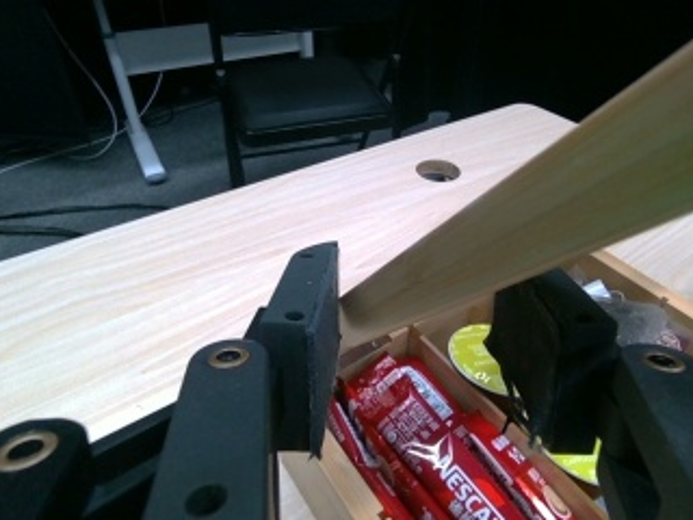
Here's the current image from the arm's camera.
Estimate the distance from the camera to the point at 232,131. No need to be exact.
Approx. 1.2 m
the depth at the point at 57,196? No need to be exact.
Approx. 1.6 m
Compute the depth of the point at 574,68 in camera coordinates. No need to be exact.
Approx. 1.3 m
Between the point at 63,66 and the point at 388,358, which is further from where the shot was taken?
The point at 63,66
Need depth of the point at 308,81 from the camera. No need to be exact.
Approx. 1.3 m
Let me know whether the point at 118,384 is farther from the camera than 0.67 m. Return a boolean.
False
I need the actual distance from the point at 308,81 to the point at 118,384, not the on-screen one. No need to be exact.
Approx. 1.1 m
